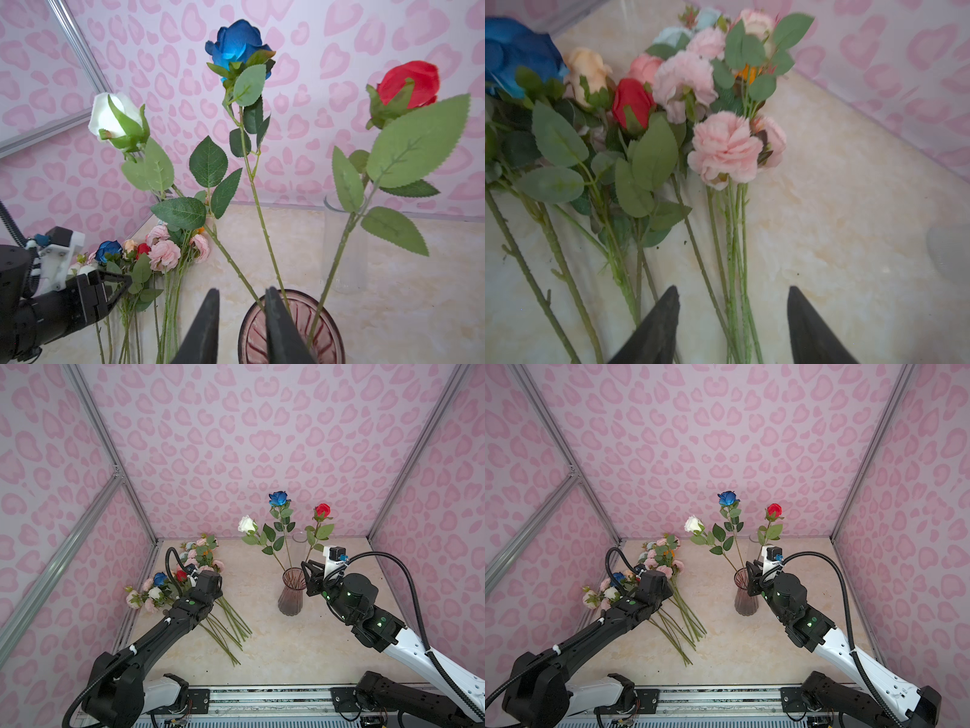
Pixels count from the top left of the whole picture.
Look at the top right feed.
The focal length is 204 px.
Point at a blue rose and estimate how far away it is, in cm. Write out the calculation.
Pixel: (508, 53)
Edges: (503, 89), (529, 29)
Apparent size = √((529 - 503)² + (89 - 29)²) = 65 px
True size ≈ 5.3 cm
Distance from the camera = focal length × true size / apparent size = 204 × 5.3 / 65 = 16.6 cm
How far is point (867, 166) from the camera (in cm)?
36.7
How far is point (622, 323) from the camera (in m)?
0.20
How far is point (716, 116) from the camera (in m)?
0.19
